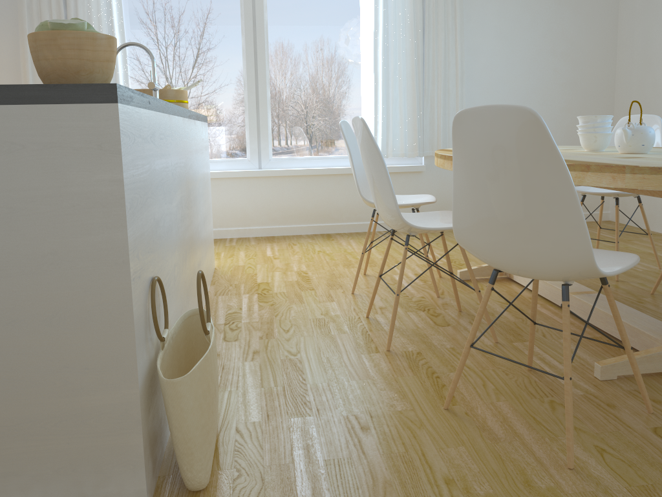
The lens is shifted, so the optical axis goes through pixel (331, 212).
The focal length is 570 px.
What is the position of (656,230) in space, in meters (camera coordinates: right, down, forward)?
(2.56, 0.14, 4.50)

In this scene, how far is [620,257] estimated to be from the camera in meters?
1.62

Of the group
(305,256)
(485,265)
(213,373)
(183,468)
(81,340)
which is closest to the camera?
(81,340)

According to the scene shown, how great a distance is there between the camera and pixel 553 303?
9.01 feet

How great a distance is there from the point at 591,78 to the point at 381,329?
3575 millimetres

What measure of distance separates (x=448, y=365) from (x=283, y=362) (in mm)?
601

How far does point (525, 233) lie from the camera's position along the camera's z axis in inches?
57.4

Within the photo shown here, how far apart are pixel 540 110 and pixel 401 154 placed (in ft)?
4.27

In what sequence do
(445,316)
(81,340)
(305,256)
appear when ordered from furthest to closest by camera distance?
(305,256)
(445,316)
(81,340)

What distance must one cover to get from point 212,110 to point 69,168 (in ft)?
11.6

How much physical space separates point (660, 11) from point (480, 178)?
3.83 m

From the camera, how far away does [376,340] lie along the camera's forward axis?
2.32m

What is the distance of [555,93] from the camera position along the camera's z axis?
4.87m

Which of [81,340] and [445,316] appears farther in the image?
[445,316]

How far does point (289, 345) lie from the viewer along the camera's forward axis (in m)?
2.29

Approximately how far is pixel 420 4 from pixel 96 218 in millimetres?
3906

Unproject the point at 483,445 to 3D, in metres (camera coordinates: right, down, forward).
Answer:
(0.41, 0.63, 1.54)

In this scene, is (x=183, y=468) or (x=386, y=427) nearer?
(x=183, y=468)

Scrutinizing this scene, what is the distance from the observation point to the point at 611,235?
4387 millimetres

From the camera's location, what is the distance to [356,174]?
2.91 meters

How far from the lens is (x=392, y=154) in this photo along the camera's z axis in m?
4.62

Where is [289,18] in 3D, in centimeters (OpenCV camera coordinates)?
(-33, -155, 458)

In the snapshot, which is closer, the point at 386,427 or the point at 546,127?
the point at 546,127
